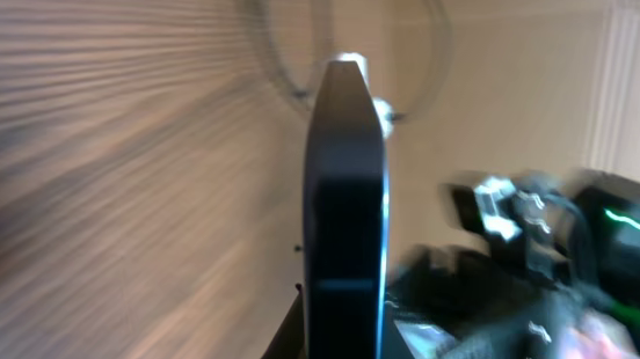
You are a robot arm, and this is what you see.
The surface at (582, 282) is 9.8 inches above the table.
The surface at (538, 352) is 8.1 inches above the table.
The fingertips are 5.1 inches off the table.
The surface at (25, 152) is 0.0 inches above the table.
